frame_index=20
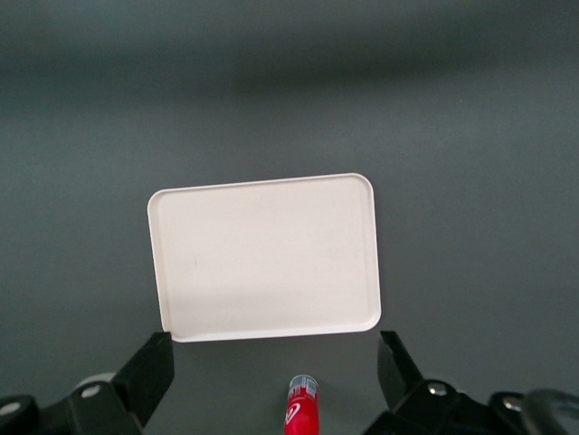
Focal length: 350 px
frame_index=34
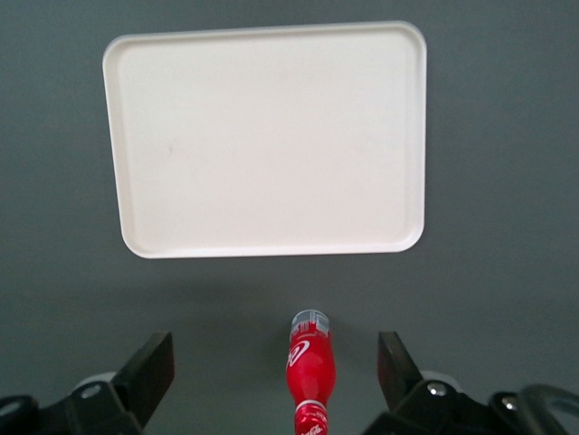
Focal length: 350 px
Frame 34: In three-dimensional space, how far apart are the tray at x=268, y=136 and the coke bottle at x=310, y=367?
10.4 inches or so.

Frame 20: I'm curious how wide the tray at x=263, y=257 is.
I'd estimate 10.7 inches.

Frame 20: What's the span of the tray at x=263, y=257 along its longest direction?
Around 15.2 inches long.

